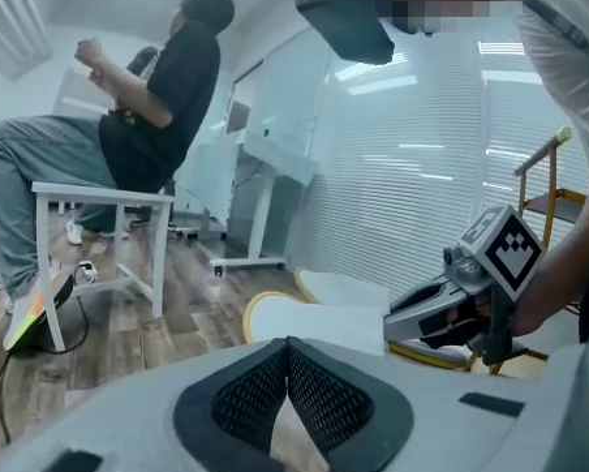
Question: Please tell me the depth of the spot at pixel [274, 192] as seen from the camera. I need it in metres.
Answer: I'd estimate 1.66 m.

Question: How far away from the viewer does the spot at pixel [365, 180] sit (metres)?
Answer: Roughly 1.10 m.

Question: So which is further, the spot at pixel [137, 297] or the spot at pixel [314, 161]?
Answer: The spot at pixel [314, 161], by depth.

